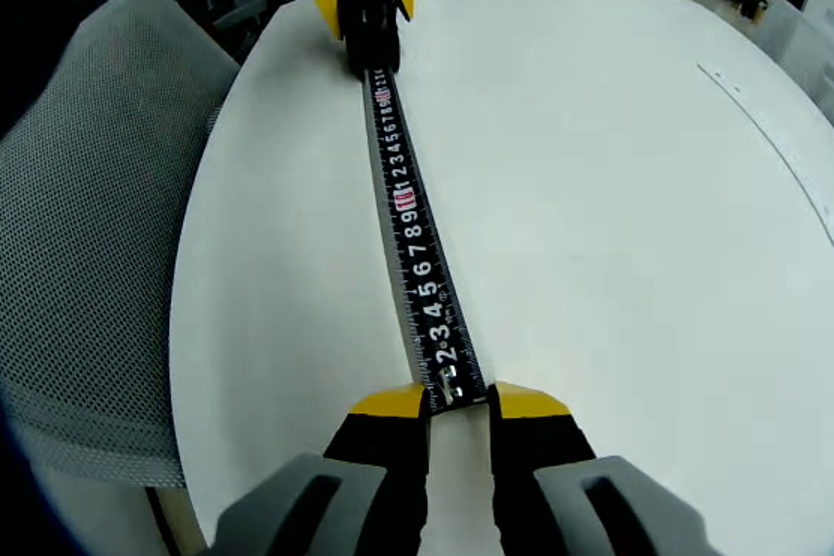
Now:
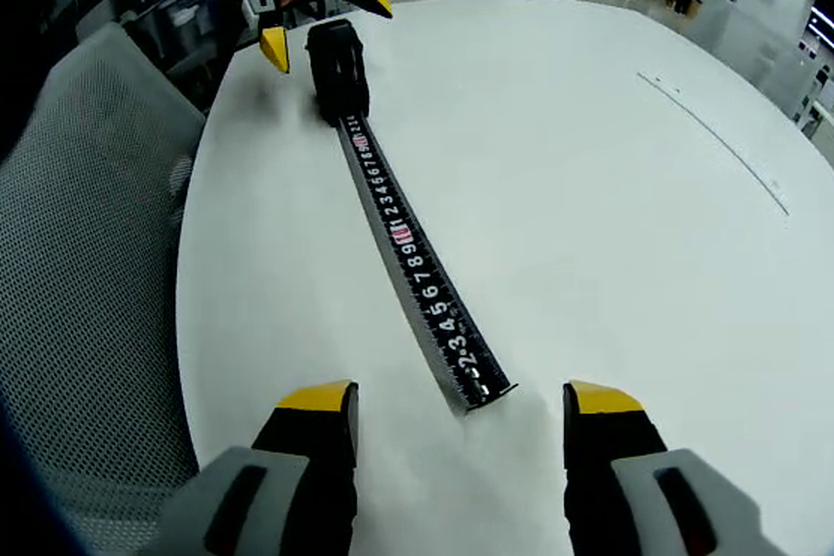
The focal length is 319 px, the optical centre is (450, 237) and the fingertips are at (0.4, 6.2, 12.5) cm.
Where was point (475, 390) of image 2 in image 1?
[444, 392]
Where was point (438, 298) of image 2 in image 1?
[429, 278]
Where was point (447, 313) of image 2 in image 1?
[436, 297]
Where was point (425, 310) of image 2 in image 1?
[411, 290]
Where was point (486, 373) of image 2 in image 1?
[463, 374]
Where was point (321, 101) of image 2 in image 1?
[350, 51]
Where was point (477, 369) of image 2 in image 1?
[455, 367]
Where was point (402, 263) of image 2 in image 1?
[398, 232]
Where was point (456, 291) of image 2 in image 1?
[449, 272]
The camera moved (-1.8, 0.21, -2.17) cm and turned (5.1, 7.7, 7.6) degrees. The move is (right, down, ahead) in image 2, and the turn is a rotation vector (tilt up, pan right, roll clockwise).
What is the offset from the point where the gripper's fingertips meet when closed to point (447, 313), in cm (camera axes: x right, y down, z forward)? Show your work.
Match in image 1: (436, 297)
Lens distortion: small
Corrected for the turn = (436, 297) rotated by (-5.1, -7.7, -7.6) degrees = (402, 332)
Disparity in x = 402 − 447 = -45 px
Pixels from centre = 402 − 450 = -48 px
Depth = (focal length × move right − pixels from centre × move ahead) / disparity = (319 × (-1.8) − (-48) × (-2.17)) / (-45) = (-574.2 − 104.16) / (-45) = -678.36 / (-45) = 15.1 cm
Right of the camera = (x − centre x) × depth / focal length = (447 − 450) × 15.1 / 319 = -0.1 cm
Down from the camera = (y − centre y) × depth / focal length = (313 − 237) × 15.1 / 319 = 3.6 cm
From the fingertips = (right, down, depth) − fingertips = (-0.1, 3.6, 15.1) − (0.4, 6.2, 12.5) = (-0.5, -2.6, 2.6) cm
Between the fingers? no
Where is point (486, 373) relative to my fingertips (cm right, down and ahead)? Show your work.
Match in image 1: (463, 374)
Lens distortion: small
Corrected for the turn = (463, 374) rotated by (-5.1, -7.7, -7.6) degrees = (441, 409)
Disparity in x = 441 − 486 = -45 px
Pixels from centre = 441 − 450 = -9 px
Depth = (focal length × move right − pixels from centre × move ahead) / disparity = (319 × (-1.8) − (-9) × (-2.17)) / (-45) = (-574.2 − 19.53) / (-45) = -593.73 / (-45) = 13.2 cm
Right of the camera ≈ 1.6 cm
Down from the camera ≈ 6.1 cm
From the fingertips = (right, down, depth) − fingertips = (1.6, 6.1, 13.2) − (0.4, 6.2, 12.5) = (1.2, -0.1, 0.7) cm
Between the fingers? maybe
